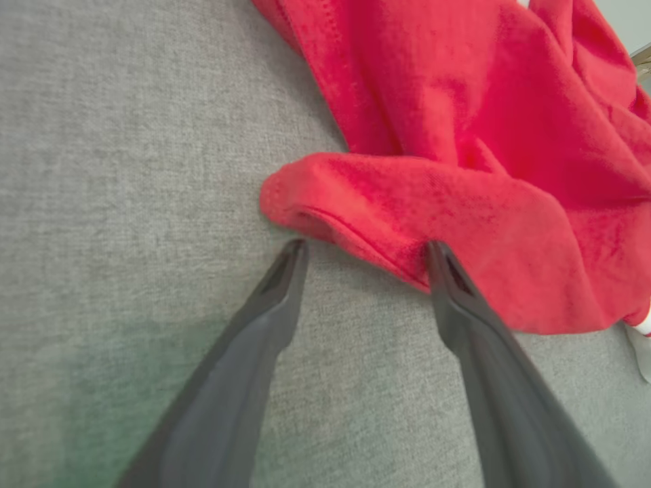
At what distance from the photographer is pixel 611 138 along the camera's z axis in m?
0.119

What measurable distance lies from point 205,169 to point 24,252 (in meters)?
0.049

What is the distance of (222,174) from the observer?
11.0 cm

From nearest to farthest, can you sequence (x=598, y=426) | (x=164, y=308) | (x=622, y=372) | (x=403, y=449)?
(x=164, y=308), (x=403, y=449), (x=598, y=426), (x=622, y=372)

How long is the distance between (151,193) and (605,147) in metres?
0.166

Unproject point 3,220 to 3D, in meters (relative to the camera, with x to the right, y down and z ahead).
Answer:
(-0.078, -0.006, 0.084)

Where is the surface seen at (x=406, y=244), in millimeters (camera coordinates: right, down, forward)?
(27, 0, 109)

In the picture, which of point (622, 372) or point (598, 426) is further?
point (622, 372)

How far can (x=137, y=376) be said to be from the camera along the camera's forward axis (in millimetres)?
88

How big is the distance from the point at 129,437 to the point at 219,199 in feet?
0.220

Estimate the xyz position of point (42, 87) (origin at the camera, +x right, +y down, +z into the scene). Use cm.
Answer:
(-7.8, -4.3, 9.4)

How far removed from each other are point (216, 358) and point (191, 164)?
6.4cm

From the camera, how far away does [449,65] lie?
0.105 meters

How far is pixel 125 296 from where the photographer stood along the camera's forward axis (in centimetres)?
9.1

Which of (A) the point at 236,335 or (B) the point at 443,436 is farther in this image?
(B) the point at 443,436

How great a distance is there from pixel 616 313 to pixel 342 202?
154 millimetres

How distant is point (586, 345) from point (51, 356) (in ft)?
0.814

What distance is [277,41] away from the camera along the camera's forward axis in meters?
0.134

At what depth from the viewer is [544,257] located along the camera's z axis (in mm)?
122

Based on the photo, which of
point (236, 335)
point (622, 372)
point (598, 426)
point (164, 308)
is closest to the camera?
point (236, 335)

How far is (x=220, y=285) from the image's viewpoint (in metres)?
0.101

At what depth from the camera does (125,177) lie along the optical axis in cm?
9.7

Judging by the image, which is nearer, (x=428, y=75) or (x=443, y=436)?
(x=428, y=75)
